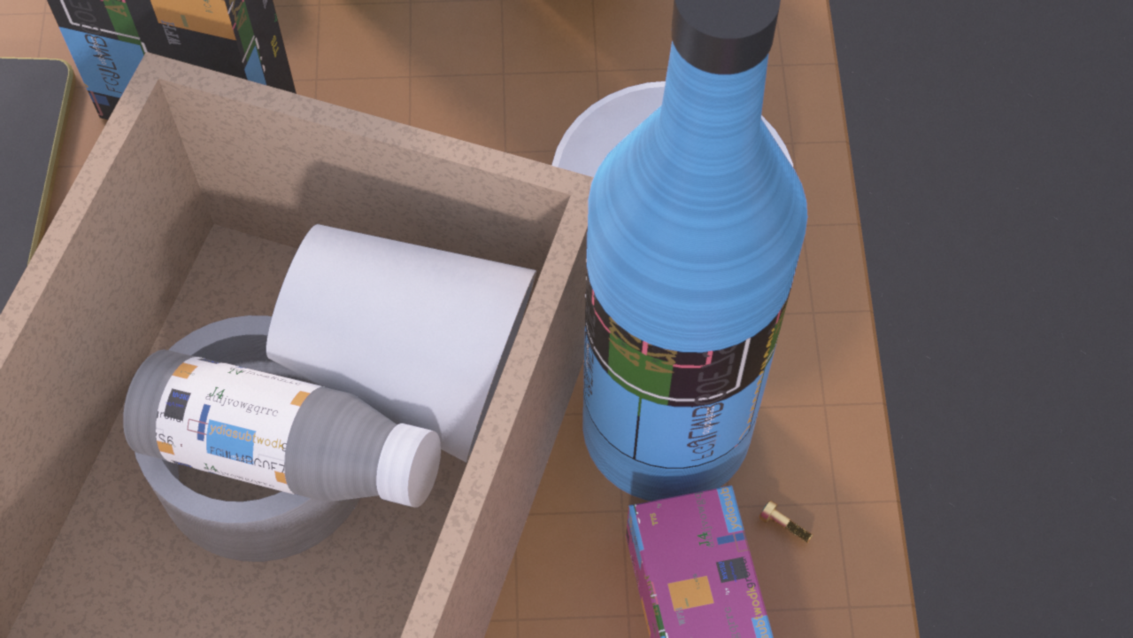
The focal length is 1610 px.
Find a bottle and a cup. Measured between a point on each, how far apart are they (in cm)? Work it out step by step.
Bottle: pixel (275, 431), depth ≈ 61.2 cm
Cup: pixel (401, 328), depth ≈ 61.9 cm
Difference across the image ≈ 6.2 cm
Depth difference = 61.9 - 61.2 = 0.7 cm
Total distance = √(difference across the image² + depth difference²) = √(6.2² + 0.7²) = 6.2 cm
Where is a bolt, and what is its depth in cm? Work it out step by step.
Position in the image: (783, 521)
Edges: (764, 508), (809, 539)
Size in pixels = √((809 - 764)² + (539 - 508)²) = 55 px
True size ≈ 2.3 cm
Distance from the camera = focal length · true size / size in pixels = 1610 · 2.3 / 55 = 67.3 cm
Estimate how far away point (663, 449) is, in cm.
65.2
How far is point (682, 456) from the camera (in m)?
0.66
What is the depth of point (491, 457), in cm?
58.5
